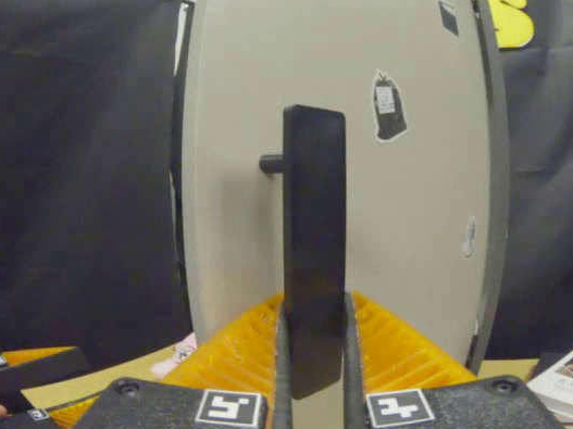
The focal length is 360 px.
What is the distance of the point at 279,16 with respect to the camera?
142mm

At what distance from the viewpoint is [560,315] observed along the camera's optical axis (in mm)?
679

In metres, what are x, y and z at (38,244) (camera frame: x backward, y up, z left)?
(-0.797, -0.128, 0.695)

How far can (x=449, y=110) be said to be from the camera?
10.45 inches

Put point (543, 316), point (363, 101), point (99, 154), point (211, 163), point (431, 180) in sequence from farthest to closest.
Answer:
1. point (99, 154)
2. point (543, 316)
3. point (431, 180)
4. point (363, 101)
5. point (211, 163)

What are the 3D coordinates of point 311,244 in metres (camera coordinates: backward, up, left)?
(-0.128, -0.013, -0.009)

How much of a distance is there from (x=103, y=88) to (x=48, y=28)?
316 millimetres

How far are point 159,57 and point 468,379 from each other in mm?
1287

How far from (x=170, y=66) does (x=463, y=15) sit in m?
1.075

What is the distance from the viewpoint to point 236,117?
0.134 meters

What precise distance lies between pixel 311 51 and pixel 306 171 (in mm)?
83

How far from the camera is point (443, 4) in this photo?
0.263 metres

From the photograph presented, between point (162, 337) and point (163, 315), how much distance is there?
95 millimetres

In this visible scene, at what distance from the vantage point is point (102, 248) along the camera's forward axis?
928 millimetres

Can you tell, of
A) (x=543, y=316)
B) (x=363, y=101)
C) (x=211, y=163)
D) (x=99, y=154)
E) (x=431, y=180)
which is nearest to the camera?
(x=211, y=163)

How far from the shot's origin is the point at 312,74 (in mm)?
158

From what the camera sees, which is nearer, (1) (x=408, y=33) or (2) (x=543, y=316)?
(1) (x=408, y=33)

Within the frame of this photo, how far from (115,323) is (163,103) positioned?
0.838 m

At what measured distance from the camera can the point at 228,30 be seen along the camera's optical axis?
4.94 inches

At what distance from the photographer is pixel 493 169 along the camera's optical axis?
347 mm

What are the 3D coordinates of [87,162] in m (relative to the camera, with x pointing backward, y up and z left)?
(-0.883, 0.148, 0.582)

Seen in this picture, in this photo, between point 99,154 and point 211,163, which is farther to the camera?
point 99,154

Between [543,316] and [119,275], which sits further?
[119,275]
